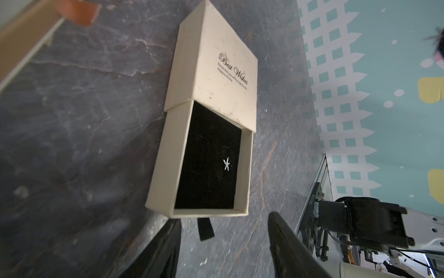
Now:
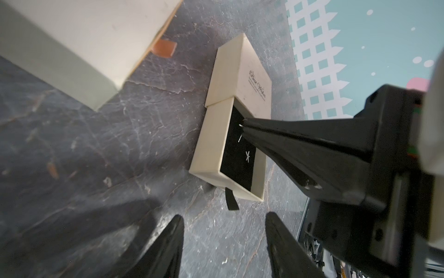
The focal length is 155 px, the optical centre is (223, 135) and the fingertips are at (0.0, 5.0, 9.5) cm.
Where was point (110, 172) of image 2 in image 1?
[25, 181]
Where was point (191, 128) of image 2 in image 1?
[153, 117]
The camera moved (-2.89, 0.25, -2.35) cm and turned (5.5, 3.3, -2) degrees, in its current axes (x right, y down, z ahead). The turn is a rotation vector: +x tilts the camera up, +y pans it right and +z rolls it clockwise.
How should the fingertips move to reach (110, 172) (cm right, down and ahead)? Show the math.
Match in image 1: (25, 181)
Lens distortion: small
Without the rotation = (25, 181) rotated by (-5.5, -3.3, 2) degrees = (-10, 194)
Parallax in x = -10 - 110 = -120 px
Pixels from centre = -10 - 223 = -233 px
Depth = (focal length * move right - pixels from centre * move ahead) / parallax = (155 * (-2.89) - (-233) * (-2.35)) / (-120) = (-447.95 - 547.55) / (-120) = -995.5 / (-120) = 8.3 cm
Right of the camera = (x - centre x) * depth / focal length = (110 - 223) * 8.3 / 155 = -6.1 cm
Down from the camera = (y - centre y) * depth / focal length = (172 - 135) * 8.3 / 155 = 2.0 cm
Offset = (right, down, depth) - fingertips = (-6.1, 2.0, 8.3) - (0.0, 5.0, 9.5) = (-6.1, -3.0, -1.2) cm
Is that point where the fingertips would close? no
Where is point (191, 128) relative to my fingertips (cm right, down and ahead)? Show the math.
Match in image 1: (153, 117)
Lens distortion: small
Without the rotation = (153, 117) rotated by (-5.5, -3.3, 2) degrees = (143, 129)
Parallax in x = 143 - 191 = -48 px
Pixels from centre = 143 - 223 = -80 px
Depth = (focal length * move right - pixels from centre * move ahead) / parallax = (155 * (-2.89) - (-80) * (-2.35)) / (-48) = (-447.95 - 188) / (-48) = -635.95 / (-48) = 13.2 cm
Right of the camera = (x - centre x) * depth / focal length = (191 - 223) * 13.2 / 155 = -2.7 cm
Down from the camera = (y - centre y) * depth / focal length = (128 - 135) * 13.2 / 155 = -0.6 cm
Offset = (right, down, depth) - fingertips = (-2.7, -0.6, 13.2) - (0.0, 5.0, 9.5) = (-2.7, -5.6, 3.7) cm
Is that point where the fingertips would close? no
